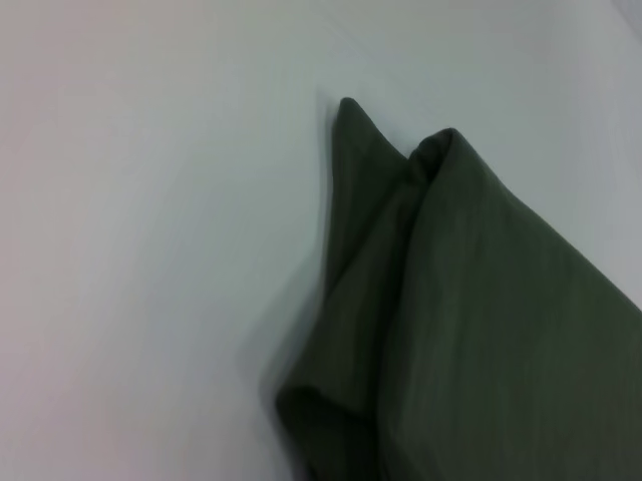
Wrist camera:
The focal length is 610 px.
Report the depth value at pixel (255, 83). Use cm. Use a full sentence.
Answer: Along the camera's viewing axis, pixel (255, 83) is 25.4 cm out.
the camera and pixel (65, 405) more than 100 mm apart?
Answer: yes
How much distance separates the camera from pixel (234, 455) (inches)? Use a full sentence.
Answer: The camera is separated from pixel (234, 455) by 7.1 in.
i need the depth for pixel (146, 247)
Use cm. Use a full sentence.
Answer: Relative to the camera, pixel (146, 247) sits at a depth of 18.7 cm.
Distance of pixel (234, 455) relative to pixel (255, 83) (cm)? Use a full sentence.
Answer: From pixel (255, 83) to pixel (234, 455) it is 14.8 cm.
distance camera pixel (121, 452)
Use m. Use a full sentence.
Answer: Along the camera's viewing axis, pixel (121, 452) is 0.158 m out.
